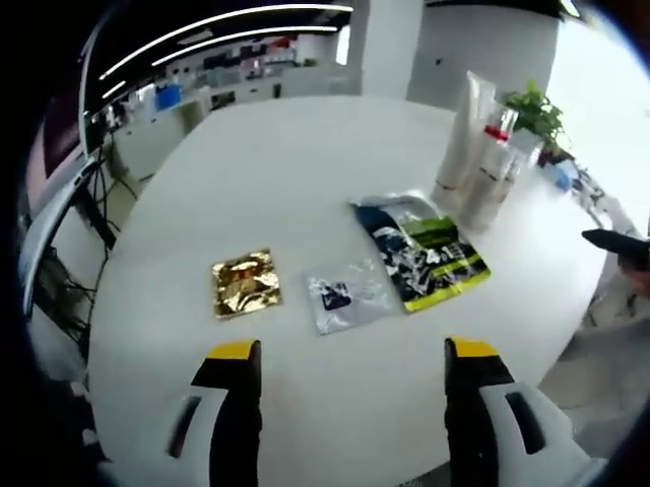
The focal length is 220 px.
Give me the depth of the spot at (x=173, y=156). Around 0.368 m.
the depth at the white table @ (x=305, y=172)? Around 0.304 m.
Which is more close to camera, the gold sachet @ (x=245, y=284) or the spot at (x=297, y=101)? The gold sachet @ (x=245, y=284).
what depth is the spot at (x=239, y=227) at Around 0.222 m.
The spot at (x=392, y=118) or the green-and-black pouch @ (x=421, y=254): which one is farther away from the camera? The spot at (x=392, y=118).
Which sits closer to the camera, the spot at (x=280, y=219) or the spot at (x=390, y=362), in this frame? The spot at (x=390, y=362).
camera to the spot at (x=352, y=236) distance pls Around 0.224 m.
